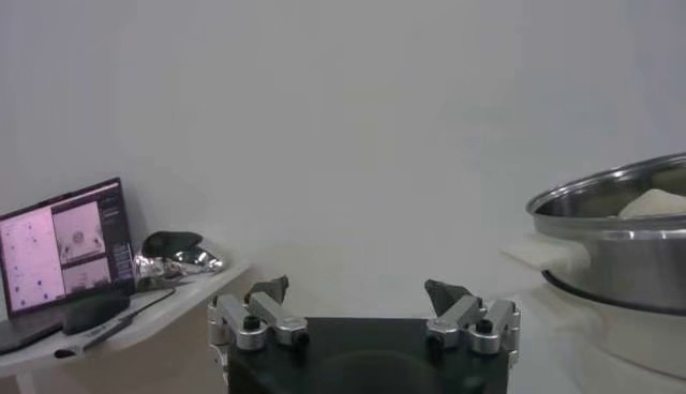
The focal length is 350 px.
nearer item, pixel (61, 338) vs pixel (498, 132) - Pixel (61, 338)
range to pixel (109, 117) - 30.1 inches
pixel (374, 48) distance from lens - 26.5 inches
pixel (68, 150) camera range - 30.8 inches
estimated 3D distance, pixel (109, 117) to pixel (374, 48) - 23.2 inches
